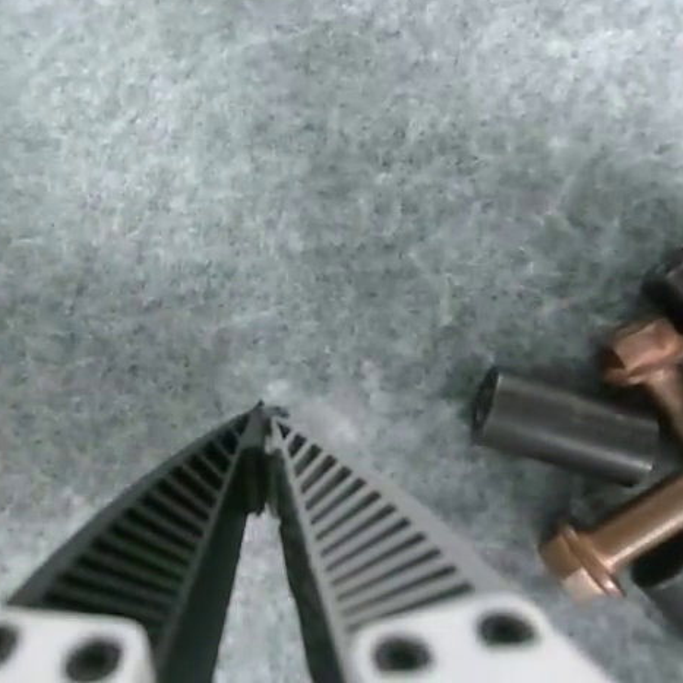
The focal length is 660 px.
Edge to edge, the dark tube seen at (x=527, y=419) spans 1.5 centimetres.
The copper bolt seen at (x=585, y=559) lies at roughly 13.6 centimetres from the camera.
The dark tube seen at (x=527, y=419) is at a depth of 14.1 centimetres.
